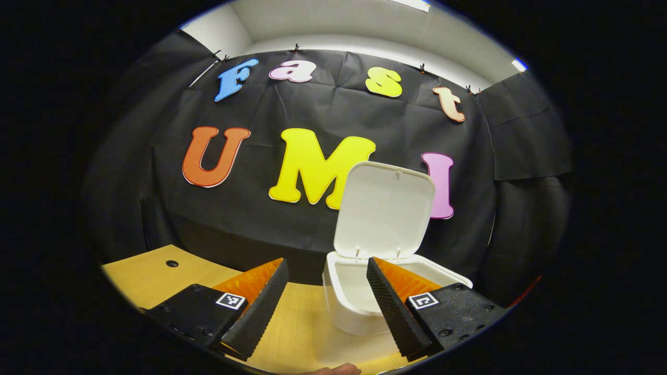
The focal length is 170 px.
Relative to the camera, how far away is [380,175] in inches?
10.32

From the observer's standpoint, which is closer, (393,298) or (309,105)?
(393,298)

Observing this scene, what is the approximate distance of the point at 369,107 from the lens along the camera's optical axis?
58.7 centimetres

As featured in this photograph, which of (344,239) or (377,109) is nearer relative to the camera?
(344,239)

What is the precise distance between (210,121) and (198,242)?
0.53 m

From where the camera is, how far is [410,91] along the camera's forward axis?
2.035 feet

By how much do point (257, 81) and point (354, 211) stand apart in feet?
2.42

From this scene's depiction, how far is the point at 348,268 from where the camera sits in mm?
244

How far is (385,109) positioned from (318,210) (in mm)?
531

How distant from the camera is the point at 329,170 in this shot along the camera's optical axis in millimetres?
542

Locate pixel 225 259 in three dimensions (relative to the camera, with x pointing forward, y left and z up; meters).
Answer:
(0.451, 0.370, -0.271)

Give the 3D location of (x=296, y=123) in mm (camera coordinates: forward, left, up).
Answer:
(543, 125, 276)

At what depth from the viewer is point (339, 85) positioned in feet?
1.92

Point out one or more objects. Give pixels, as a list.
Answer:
- bin (359, 299)

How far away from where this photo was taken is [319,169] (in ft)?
1.76

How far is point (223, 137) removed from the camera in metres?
0.49

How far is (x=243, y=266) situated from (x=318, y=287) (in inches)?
10.79

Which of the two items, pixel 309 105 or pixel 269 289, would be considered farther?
pixel 309 105
